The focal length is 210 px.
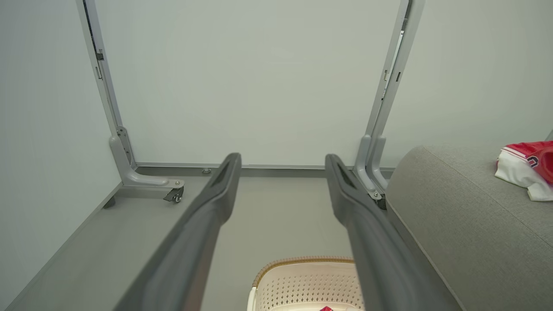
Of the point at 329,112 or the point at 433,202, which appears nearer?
the point at 433,202

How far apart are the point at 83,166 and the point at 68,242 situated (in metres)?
0.20

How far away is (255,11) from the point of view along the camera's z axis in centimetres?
64.0

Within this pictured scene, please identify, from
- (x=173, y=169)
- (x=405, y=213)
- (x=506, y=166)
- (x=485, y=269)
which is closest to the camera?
(x=485, y=269)

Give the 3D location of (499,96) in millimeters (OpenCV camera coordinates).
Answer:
(939, -219, 851)

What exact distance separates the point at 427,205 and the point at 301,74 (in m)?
0.55

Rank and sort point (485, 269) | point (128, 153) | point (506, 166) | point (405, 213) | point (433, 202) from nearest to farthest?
point (485, 269)
point (506, 166)
point (433, 202)
point (405, 213)
point (128, 153)

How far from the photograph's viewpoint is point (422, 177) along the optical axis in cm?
56.6

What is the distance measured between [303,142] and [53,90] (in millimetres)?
752

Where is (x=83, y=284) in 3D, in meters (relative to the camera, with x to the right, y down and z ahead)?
(-0.498, 0.350, 0.510)

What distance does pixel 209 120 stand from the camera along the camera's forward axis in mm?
790

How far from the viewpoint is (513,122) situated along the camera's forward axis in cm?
91.6

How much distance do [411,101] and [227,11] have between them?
0.75m

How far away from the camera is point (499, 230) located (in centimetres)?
37.6

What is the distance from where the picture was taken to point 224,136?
2.709 ft

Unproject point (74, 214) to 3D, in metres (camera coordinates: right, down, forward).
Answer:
(-0.534, 0.173, 0.531)

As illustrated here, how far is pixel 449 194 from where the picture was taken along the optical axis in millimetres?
483

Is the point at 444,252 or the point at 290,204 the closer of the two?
the point at 444,252

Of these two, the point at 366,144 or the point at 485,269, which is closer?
the point at 485,269

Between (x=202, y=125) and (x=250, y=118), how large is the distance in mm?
180

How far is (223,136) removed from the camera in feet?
2.71

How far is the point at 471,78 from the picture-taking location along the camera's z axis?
80.2 cm

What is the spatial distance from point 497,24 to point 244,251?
1.18 m
